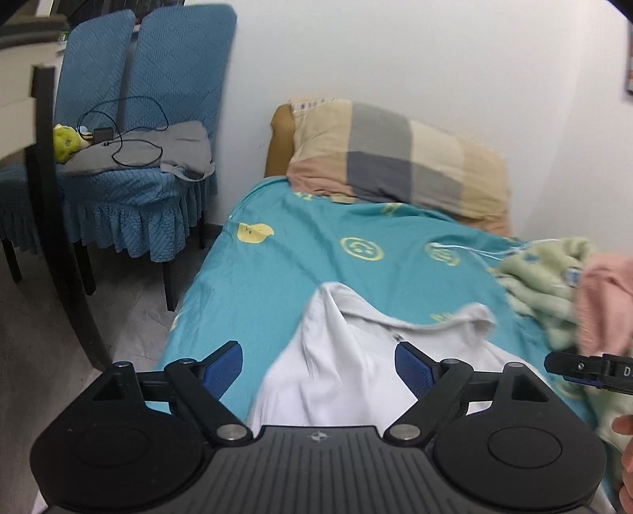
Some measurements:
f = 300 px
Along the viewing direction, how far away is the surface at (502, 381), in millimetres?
77 mm
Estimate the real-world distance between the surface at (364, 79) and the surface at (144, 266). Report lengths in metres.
1.009 m
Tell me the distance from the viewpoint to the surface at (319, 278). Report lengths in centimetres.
41.4 cm
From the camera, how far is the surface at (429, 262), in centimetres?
52.8 cm
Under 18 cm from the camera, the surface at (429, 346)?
no
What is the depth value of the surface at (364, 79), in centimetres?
80.4 cm
